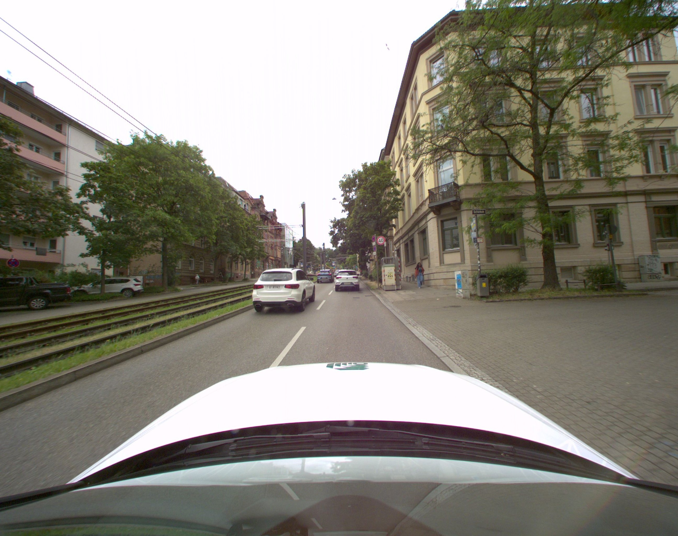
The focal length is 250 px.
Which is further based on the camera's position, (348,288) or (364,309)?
(348,288)

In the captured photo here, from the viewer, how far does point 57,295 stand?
14538mm

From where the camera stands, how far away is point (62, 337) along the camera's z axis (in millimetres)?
6055

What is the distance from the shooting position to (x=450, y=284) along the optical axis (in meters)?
14.7

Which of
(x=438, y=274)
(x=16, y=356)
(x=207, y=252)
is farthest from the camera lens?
(x=207, y=252)

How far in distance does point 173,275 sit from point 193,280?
14.3 metres

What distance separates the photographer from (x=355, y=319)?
778 cm

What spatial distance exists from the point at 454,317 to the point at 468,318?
15.4 inches

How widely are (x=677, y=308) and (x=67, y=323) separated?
681 inches

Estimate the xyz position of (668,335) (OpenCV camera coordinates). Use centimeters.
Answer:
(567, 119, 442)

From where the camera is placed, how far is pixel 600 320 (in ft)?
19.0

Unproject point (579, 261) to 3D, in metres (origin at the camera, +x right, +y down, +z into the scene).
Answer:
(12.84, -0.30, 13.84)

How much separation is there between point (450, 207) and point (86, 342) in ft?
52.6

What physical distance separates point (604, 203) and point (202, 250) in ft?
150

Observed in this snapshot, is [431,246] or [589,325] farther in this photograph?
[431,246]

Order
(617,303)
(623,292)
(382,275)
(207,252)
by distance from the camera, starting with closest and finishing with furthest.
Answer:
(617,303)
(623,292)
(382,275)
(207,252)

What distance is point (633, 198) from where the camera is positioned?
46.1 feet

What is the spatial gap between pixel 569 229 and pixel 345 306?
13.7 metres

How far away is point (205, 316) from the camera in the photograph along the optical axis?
7983 millimetres

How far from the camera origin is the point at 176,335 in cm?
585

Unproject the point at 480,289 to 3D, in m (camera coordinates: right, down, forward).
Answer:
(5.30, 0.88, 9.82)

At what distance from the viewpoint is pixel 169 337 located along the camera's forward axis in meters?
5.62

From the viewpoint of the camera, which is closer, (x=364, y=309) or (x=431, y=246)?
(x=364, y=309)
